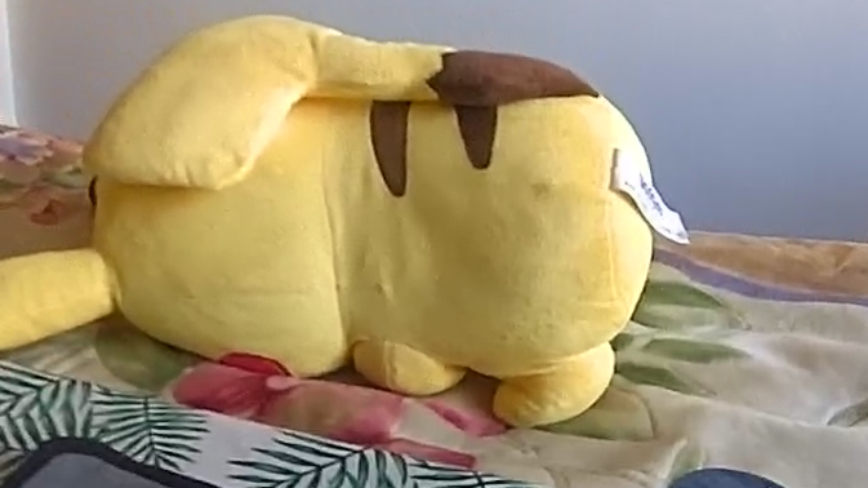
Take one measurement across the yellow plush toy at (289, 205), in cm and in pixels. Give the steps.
Real size ≈ 21.9 cm
Endpoints: (270, 358), (313, 25)
Size in the image = √((313 − 270)² + (358 − 25)²) = 336 px
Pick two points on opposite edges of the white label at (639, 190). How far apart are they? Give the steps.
Real size ≈ 6.4 cm
Endpoints: (616, 150), (668, 239)
Size in the image = √((668 − 616)² + (239 − 150)²) = 103 px
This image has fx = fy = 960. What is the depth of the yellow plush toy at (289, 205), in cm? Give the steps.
Distance = focal length × real size / size in the image = 960 × 21.9 / 336 = 62.6 cm
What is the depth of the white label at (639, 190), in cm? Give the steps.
Distance = focal length × real size / size in the image = 960 × 6.4 / 103 = 59.7 cm
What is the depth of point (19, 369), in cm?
58.1
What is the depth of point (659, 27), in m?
1.45
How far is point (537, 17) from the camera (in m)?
1.51
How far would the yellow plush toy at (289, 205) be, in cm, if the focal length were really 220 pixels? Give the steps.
Distance = focal length × real size / size in the image = 220 × 21.9 / 336 = 14.3 cm
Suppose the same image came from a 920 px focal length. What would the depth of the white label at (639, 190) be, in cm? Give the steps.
Distance = focal length × real size / size in the image = 920 × 6.4 / 103 = 57.2 cm
